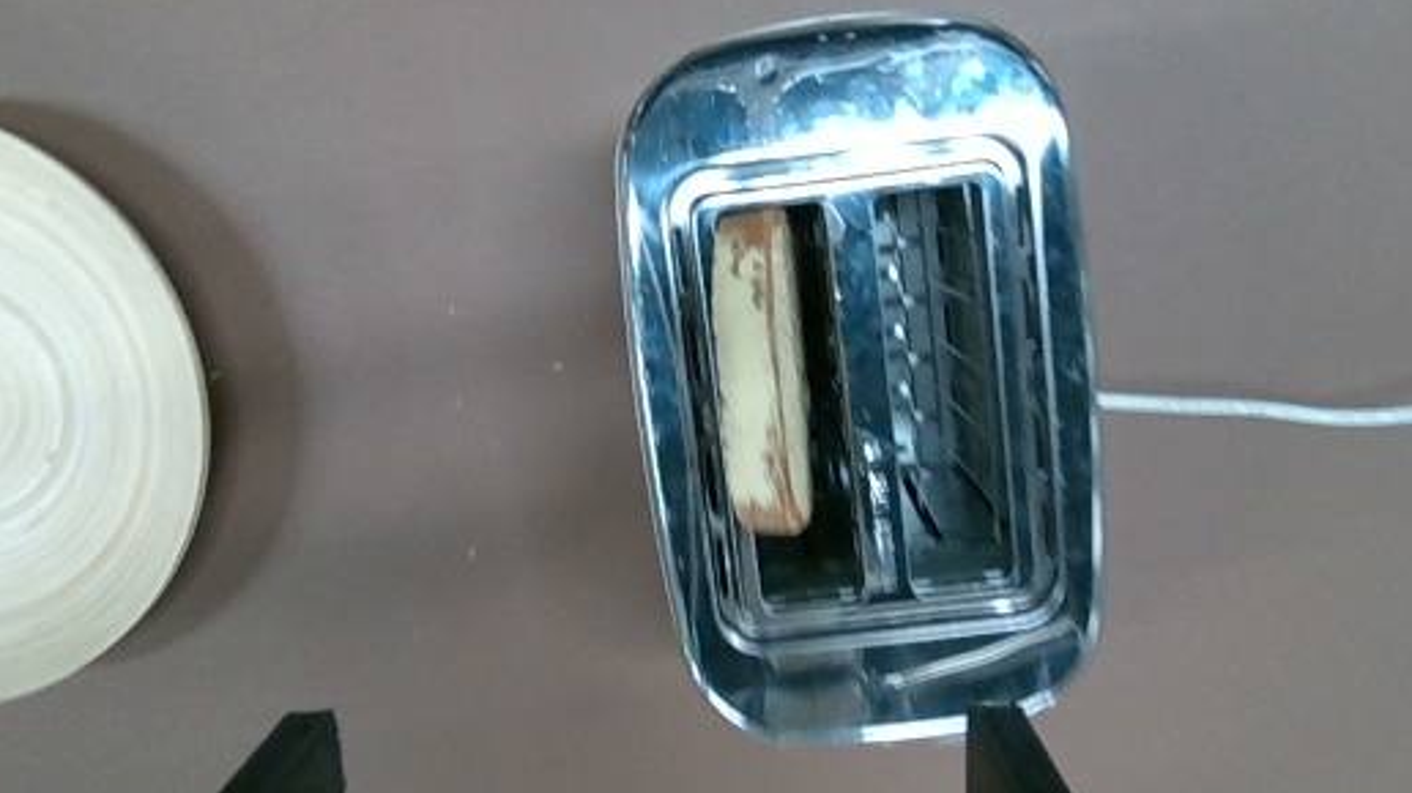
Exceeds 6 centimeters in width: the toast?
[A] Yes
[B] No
[B] No

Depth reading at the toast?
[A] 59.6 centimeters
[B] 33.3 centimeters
[B] 33.3 centimeters

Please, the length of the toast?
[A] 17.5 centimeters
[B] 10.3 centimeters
[B] 10.3 centimeters

